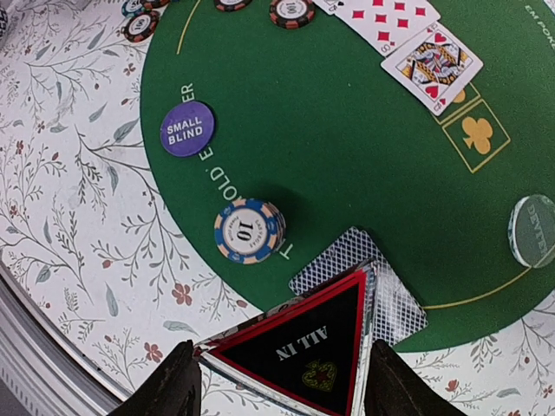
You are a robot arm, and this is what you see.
<question>Distance of point (405,43) from camera < 5 in? Yes or no?</question>
<answer>No.</answer>
<question>Estimate depth: point (344,165).</question>
<answer>8.1 in.</answer>
<question>Kindly provide the distance between point (413,376) and point (405,43).</question>
<answer>9.6 in.</answer>
<question>Does point (404,111) fall at a range of less than 6 in from the camera? Yes or no?</question>
<answer>No.</answer>
<question>From this vantage point, how far off is point (144,375)?</question>
<answer>8.3 in.</answer>
